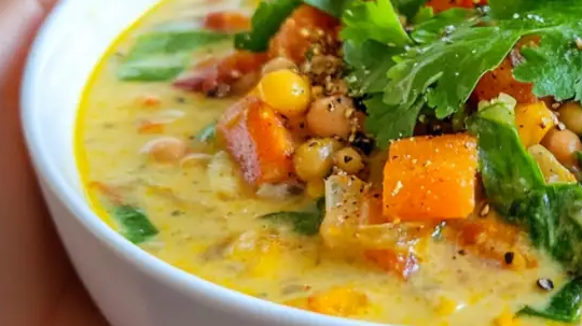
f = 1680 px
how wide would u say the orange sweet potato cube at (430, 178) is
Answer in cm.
I'd say 1.5 centimeters.

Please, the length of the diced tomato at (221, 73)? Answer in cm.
Roughly 1.9 centimeters at its longest.

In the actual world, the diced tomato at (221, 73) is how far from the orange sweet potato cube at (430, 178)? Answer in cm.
6.7 centimeters

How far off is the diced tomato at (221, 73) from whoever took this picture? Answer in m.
Looks like 0.328 meters.

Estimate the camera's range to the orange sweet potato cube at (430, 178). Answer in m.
Somewhere near 0.281 meters.

